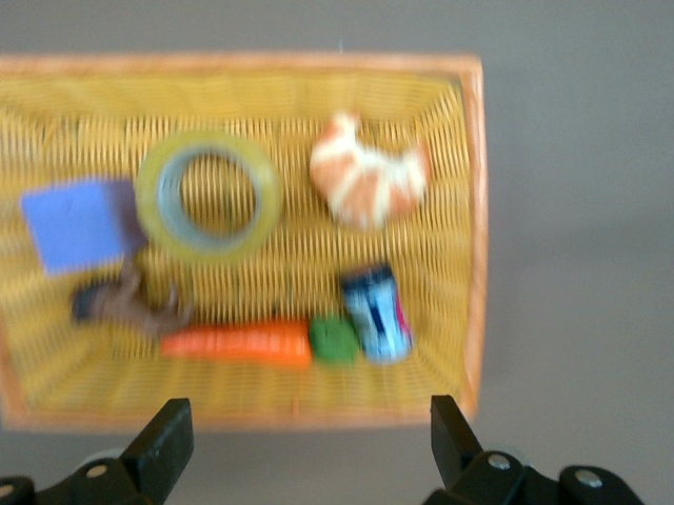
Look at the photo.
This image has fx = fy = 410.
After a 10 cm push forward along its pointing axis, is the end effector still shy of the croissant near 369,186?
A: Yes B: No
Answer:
A: Yes
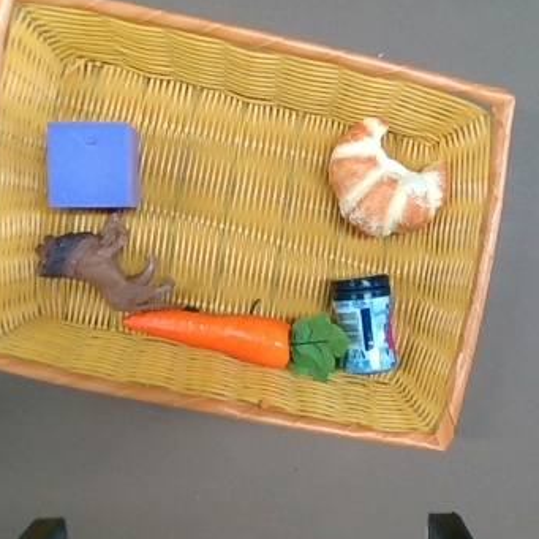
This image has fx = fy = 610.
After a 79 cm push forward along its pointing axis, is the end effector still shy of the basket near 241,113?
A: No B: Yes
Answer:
A: No
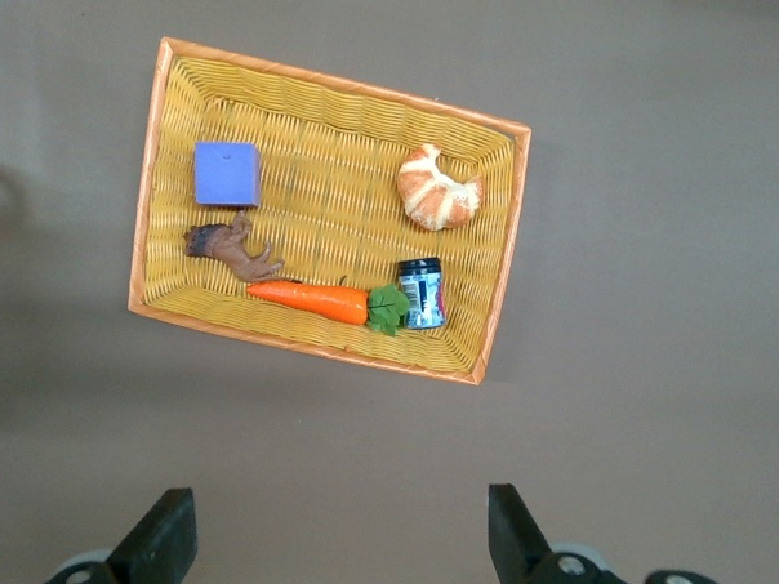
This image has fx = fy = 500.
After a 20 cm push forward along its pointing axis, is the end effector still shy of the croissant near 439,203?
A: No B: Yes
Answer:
B: Yes
